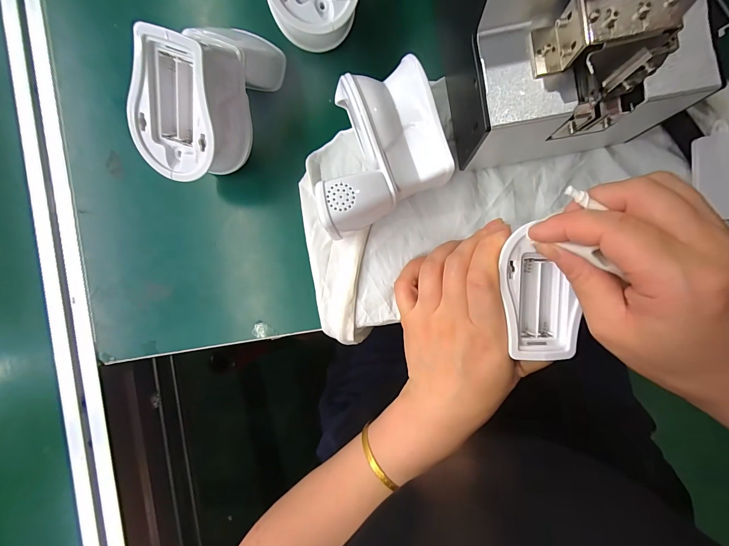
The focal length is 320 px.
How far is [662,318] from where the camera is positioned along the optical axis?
146 mm

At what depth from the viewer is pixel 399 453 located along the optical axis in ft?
0.783

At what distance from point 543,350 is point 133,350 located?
376mm

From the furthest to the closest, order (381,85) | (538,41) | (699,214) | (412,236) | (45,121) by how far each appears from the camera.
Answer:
(45,121) → (412,236) → (381,85) → (538,41) → (699,214)

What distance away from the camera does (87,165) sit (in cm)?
31.1

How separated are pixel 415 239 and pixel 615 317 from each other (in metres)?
0.141

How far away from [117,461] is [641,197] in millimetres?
434

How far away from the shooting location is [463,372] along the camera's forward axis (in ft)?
0.710

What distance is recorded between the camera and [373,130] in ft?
0.683

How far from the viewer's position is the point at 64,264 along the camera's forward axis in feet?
0.961

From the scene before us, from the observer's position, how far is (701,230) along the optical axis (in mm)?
145

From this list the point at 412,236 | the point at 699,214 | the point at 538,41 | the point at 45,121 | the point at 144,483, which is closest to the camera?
the point at 699,214

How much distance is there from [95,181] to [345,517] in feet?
1.212

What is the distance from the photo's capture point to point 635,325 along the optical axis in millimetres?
159

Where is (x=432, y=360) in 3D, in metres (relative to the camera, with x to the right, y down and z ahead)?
(0.049, 0.063, 0.233)

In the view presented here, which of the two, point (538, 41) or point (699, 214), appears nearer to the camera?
point (699, 214)

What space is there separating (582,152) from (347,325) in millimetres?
232

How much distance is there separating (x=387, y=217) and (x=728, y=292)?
198 millimetres

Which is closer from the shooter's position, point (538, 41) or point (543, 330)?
point (538, 41)

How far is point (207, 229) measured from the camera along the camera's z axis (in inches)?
17.31

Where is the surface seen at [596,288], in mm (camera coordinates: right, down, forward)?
(127, 9, 177)

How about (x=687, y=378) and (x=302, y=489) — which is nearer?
(x=687, y=378)

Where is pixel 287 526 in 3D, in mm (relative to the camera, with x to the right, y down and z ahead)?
(-64, 210, 272)
